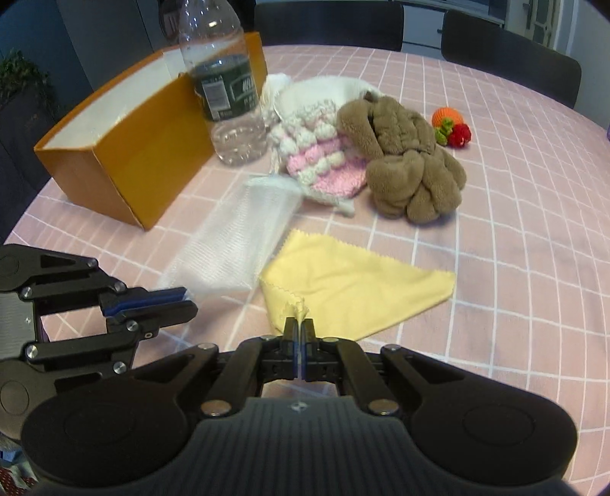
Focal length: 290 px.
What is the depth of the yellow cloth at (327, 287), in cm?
22.3
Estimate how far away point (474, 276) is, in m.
0.21
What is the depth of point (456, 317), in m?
0.19
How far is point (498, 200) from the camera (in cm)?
24.7
